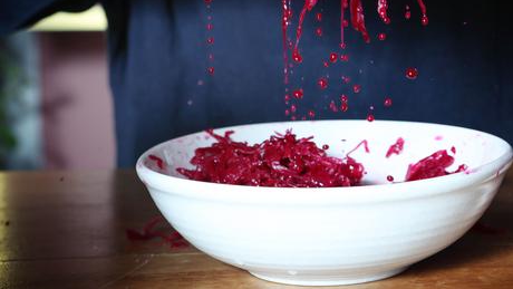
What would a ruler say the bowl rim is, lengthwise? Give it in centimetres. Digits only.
20.5
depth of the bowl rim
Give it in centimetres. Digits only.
78.6
